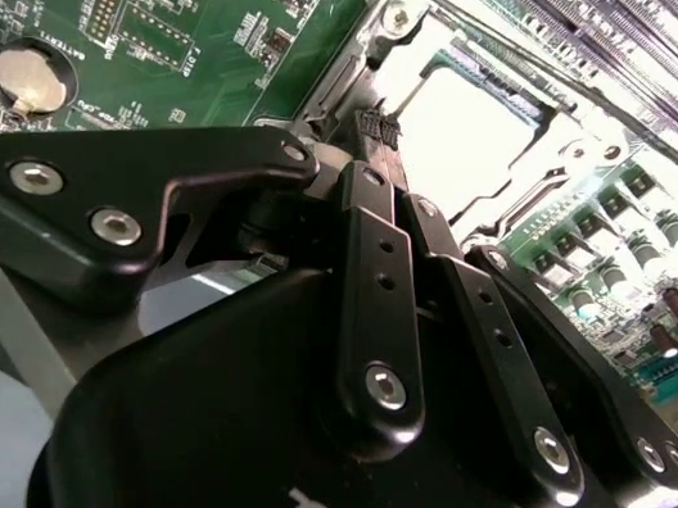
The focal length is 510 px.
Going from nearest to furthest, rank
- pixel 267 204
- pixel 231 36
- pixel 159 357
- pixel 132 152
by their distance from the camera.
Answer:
pixel 159 357 → pixel 132 152 → pixel 267 204 → pixel 231 36

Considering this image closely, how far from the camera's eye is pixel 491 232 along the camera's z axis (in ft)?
0.58

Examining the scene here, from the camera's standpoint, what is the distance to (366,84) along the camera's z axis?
0.14 meters

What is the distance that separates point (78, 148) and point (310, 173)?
0.160 ft

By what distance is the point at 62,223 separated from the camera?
69 millimetres

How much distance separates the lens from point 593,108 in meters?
0.15

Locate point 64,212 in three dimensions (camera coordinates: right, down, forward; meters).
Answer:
(-0.039, -0.006, 0.070)

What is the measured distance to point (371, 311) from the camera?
8.1 cm

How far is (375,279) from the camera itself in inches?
3.49

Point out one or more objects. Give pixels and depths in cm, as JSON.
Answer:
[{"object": "cover", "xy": [396, 19], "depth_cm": 13.1}]

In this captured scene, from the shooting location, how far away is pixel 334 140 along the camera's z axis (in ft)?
0.50

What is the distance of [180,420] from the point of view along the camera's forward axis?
6.0 centimetres

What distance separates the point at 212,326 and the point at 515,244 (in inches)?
5.53

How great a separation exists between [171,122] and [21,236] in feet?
0.32

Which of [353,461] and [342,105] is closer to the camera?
[353,461]

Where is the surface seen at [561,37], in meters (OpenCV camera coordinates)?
(0.061, -0.059, 0.137)

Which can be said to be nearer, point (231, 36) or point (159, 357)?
point (159, 357)

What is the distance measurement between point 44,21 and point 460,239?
144mm
